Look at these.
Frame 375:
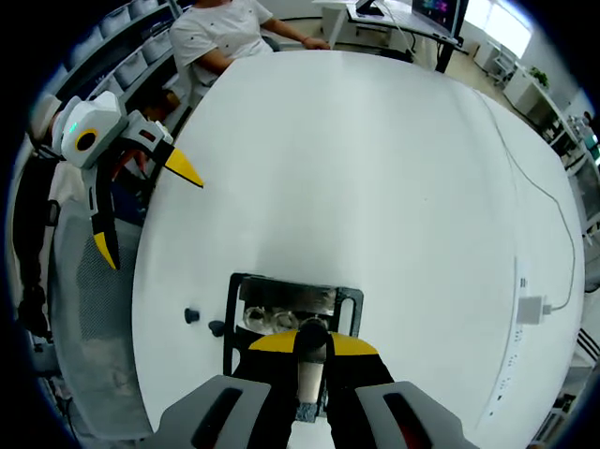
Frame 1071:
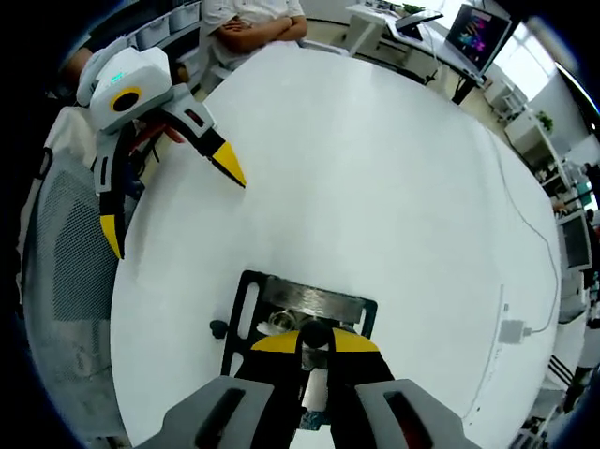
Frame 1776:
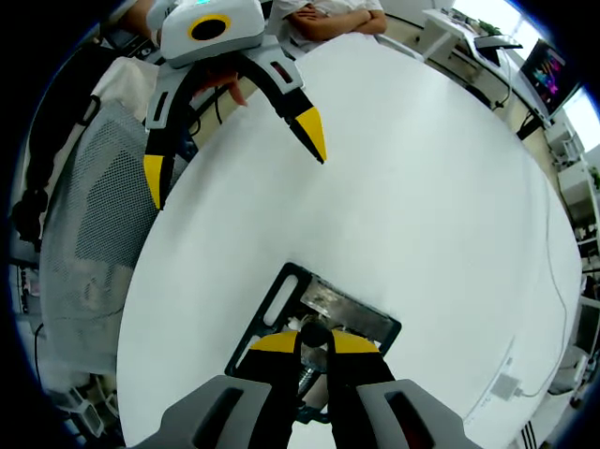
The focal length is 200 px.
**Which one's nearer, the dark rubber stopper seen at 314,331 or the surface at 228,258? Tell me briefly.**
Closer: the dark rubber stopper seen at 314,331

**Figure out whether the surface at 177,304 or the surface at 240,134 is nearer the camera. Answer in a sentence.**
The surface at 177,304 is closest.

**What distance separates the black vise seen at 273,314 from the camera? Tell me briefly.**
Looks like 0.19 meters.

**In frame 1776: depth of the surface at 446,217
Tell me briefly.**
Approximately 0.20 meters.

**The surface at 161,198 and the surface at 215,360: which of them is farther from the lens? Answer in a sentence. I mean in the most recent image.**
The surface at 215,360 is the farther one.

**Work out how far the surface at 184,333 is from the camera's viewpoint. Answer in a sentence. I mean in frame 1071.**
It's 0.16 meters away.

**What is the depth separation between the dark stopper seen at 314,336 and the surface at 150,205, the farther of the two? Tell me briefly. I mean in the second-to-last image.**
0.08 meters, approximately.

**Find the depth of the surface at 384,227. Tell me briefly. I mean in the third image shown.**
Roughly 0.20 meters.

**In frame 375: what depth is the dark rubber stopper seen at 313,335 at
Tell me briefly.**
Approximately 0.12 meters.

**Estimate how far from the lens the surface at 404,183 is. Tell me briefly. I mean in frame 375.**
Maybe 0.21 meters.

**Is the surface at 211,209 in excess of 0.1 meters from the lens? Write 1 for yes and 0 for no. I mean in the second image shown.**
1

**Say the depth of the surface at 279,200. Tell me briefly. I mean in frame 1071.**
Maybe 0.21 meters.

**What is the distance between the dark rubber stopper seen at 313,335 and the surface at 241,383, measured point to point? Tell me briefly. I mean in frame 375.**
Approximately 0.07 meters.

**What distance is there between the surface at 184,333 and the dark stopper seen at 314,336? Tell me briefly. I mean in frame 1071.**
Close to 0.15 meters.

